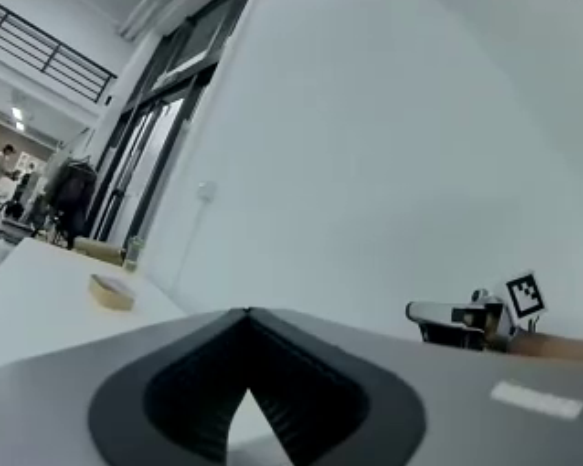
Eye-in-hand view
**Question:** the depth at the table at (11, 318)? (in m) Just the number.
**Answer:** 0.354

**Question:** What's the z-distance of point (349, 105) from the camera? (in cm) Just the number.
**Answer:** 87.8

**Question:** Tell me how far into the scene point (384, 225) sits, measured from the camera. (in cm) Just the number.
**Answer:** 71.7

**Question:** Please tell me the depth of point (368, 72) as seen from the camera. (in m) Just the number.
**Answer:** 0.859

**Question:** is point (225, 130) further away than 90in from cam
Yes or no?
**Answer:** No.

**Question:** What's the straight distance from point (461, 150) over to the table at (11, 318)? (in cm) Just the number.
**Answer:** 103.2

